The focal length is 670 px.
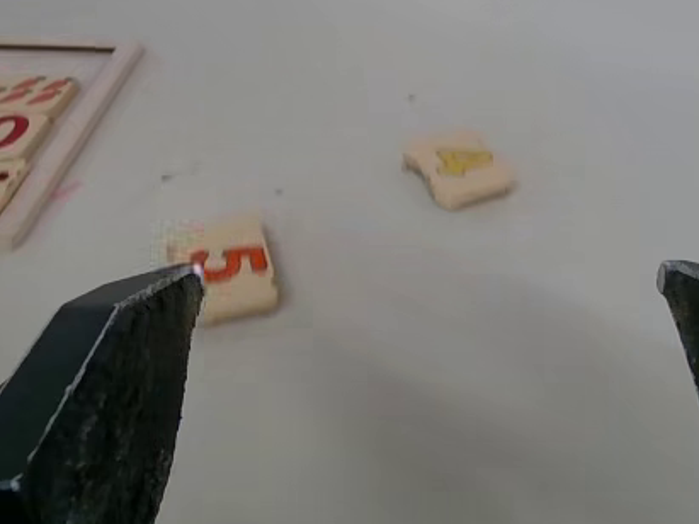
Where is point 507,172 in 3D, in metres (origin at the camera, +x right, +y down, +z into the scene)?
(0.051, -0.029, 0.214)

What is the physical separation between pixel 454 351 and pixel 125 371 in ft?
0.344

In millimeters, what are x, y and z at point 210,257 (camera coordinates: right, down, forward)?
(-38, -1, 185)

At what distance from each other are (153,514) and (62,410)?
0.026m

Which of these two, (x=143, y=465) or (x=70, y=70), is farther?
(x=70, y=70)

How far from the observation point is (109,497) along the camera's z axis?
0.227 ft

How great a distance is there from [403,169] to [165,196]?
77 mm

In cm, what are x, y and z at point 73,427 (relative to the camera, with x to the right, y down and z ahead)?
(-2.6, 1.5, 6.3)

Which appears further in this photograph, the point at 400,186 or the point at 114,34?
the point at 114,34

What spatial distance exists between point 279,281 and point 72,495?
123 mm

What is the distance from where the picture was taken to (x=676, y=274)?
95 mm

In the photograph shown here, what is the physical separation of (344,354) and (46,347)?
10.2 cm

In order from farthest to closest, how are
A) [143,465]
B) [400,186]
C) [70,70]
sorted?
1. [70,70]
2. [400,186]
3. [143,465]

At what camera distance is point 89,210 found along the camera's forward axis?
20.7 centimetres

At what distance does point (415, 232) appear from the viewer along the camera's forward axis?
0.198 metres

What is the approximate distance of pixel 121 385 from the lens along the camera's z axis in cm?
7.3

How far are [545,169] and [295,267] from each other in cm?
9.2

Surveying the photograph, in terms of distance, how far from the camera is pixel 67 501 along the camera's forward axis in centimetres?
6.2

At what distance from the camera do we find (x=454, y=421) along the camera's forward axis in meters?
0.149

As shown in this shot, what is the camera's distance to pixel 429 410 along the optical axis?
152 mm

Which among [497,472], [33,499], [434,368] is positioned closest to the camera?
[33,499]

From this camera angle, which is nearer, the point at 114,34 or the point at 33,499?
the point at 33,499

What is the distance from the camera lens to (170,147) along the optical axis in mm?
231
